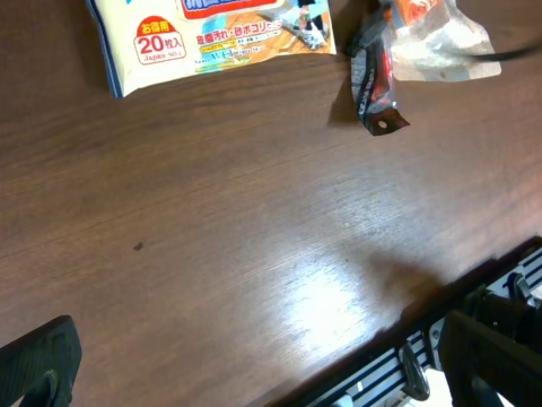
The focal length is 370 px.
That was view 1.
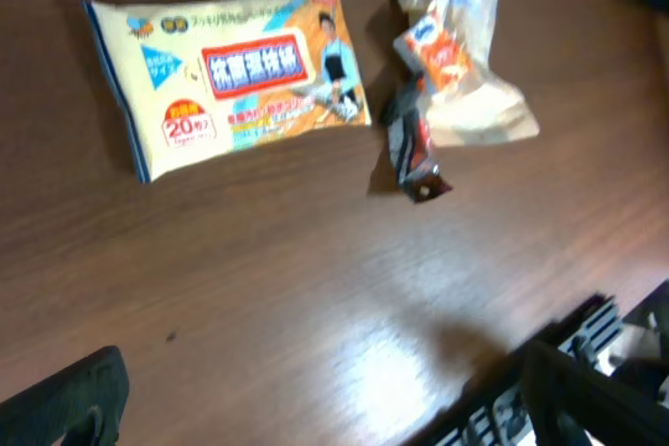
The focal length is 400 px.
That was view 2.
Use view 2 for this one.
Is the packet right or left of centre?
Left

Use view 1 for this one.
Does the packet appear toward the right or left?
Left

